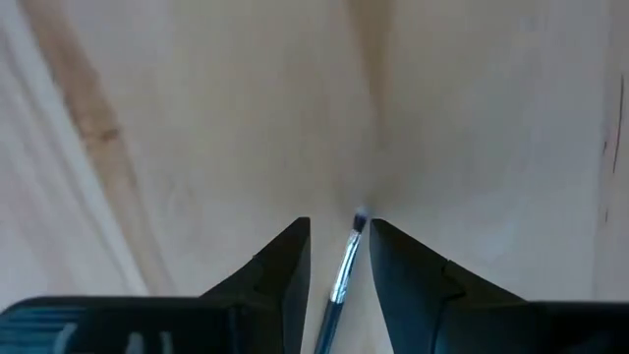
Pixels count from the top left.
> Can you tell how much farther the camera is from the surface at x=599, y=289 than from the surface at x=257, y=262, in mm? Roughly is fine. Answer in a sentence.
From the viewpoint, the surface at x=599, y=289 is farther than the surface at x=257, y=262 by approximately 63 mm.
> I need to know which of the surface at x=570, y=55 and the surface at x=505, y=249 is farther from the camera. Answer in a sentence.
Depth comparison of the surface at x=570, y=55 and the surface at x=505, y=249: the farther is the surface at x=505, y=249.
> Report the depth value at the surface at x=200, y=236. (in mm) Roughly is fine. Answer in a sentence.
Along the camera's viewing axis, the surface at x=200, y=236 is 131 mm out.
